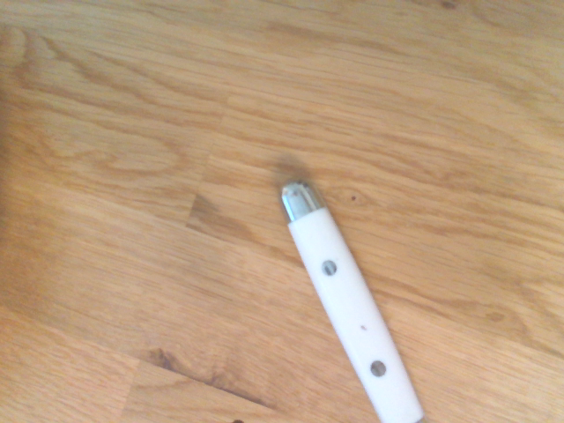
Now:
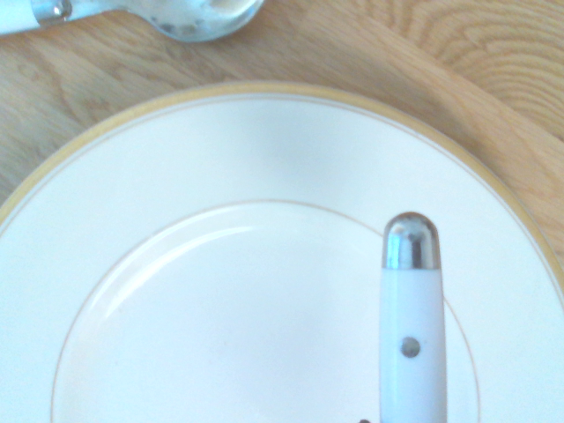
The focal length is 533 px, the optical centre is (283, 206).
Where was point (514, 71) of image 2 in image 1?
out of view
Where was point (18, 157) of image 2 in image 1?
out of view
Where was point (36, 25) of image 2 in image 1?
out of view
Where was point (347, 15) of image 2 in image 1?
out of view
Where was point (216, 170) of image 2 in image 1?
out of view
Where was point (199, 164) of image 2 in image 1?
out of view
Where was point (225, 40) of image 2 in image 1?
out of view
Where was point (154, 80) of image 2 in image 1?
out of view
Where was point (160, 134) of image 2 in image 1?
out of view
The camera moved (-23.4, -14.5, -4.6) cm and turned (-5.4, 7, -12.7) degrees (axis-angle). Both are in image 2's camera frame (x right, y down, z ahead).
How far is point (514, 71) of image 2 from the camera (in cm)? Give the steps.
Match in image 1: out of view, so can't triangulate
Depth ~ 23.3 cm
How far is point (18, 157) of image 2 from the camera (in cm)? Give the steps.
Match in image 1: out of view, so can't triangulate
Depth ~ 22.9 cm
